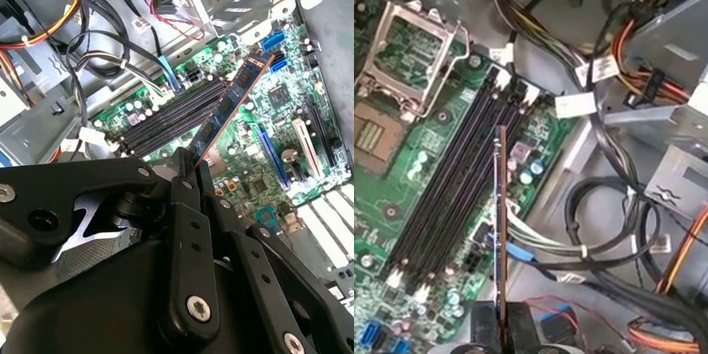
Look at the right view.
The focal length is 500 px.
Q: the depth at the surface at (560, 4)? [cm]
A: 34.7 cm.
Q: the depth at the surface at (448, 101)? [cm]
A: 33.5 cm.
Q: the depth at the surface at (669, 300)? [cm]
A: 30.2 cm.
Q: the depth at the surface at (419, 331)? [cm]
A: 34.8 cm.
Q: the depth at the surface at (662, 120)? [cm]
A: 22.2 cm.
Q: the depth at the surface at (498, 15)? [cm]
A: 34.1 cm.
